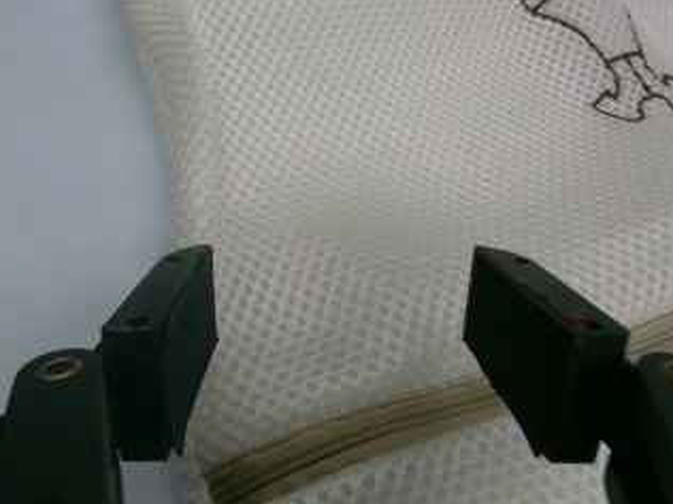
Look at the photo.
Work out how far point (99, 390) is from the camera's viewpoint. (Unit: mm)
I'd estimate 60 mm.
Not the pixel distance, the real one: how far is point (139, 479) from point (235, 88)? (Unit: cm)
Estimated: 13.6 cm.
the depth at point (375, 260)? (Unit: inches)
About 5.9 in.
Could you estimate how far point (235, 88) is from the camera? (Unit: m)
Looks like 0.174 m.
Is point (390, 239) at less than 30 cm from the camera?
yes
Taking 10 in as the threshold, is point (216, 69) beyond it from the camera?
no
